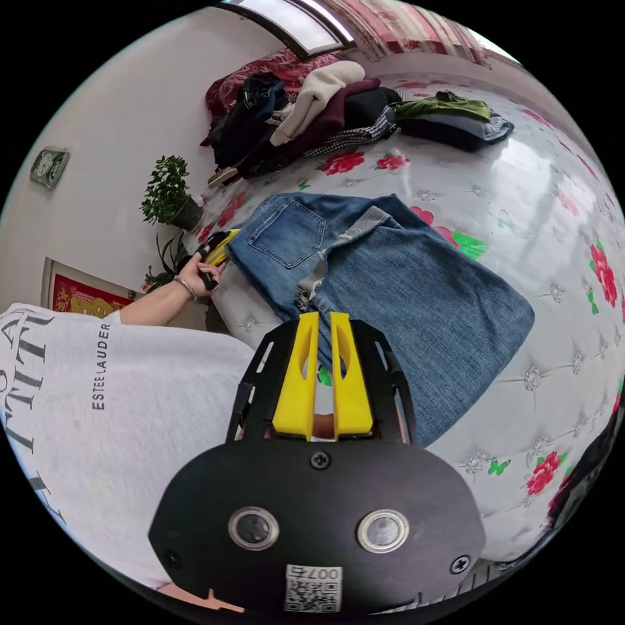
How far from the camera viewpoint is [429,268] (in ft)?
0.778

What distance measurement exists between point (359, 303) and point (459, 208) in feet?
0.876

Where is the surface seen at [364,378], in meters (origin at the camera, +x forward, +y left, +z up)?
(0.075, -0.022, -0.026)

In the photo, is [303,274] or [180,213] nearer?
[303,274]

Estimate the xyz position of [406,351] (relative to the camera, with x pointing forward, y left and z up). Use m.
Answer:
(0.228, -0.126, -0.044)

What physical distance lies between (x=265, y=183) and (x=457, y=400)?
2.813 feet

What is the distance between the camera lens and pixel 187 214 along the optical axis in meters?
0.806

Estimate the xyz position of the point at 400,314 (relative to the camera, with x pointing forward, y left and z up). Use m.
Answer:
(0.247, -0.124, 0.006)

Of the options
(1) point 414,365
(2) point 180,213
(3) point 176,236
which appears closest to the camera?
(1) point 414,365

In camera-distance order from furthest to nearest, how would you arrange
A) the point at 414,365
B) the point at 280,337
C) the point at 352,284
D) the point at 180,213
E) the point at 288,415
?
the point at 180,213, the point at 352,284, the point at 414,365, the point at 280,337, the point at 288,415

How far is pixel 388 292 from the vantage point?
0.862 feet

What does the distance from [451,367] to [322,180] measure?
0.536m

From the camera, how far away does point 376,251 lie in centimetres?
28.3

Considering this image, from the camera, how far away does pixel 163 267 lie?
44.00 inches

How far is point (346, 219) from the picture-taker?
1.048 feet

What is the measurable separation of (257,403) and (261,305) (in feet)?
1.198

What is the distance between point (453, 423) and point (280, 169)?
2.951 ft

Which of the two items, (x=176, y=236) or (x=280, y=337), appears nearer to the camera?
(x=280, y=337)

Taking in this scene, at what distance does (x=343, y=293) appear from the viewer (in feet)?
0.969

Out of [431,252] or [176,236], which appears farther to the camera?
[176,236]

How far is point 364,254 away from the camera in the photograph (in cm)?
29.2

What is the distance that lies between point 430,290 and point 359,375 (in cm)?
22.6

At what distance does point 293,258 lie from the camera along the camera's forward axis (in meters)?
0.361
